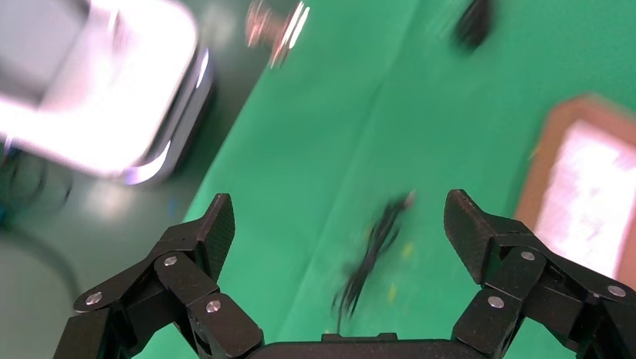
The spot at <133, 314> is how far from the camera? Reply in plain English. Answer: 0.090 m or so.
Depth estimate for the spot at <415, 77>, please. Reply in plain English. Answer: The camera is 0.478 m from the spot at <415, 77>.
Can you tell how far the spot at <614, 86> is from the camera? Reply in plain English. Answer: Its depth is about 0.518 m.
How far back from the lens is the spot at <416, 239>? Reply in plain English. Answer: 0.454 m, roughly.
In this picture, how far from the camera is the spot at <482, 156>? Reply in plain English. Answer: Somewhere near 0.488 m.
